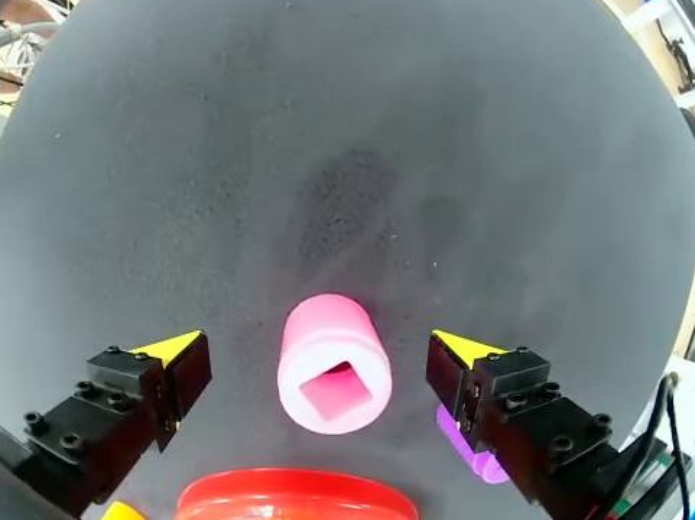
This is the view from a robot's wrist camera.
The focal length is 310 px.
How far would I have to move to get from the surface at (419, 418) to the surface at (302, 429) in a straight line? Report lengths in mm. approx 59 mm
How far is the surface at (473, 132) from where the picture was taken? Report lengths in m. It's 0.130 m away.
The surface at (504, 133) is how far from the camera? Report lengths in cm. Looks like 13.1 cm.
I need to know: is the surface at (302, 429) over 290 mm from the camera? nope
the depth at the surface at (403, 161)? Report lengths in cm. Looks like 12.9 cm.
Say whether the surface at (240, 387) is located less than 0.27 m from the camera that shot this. yep
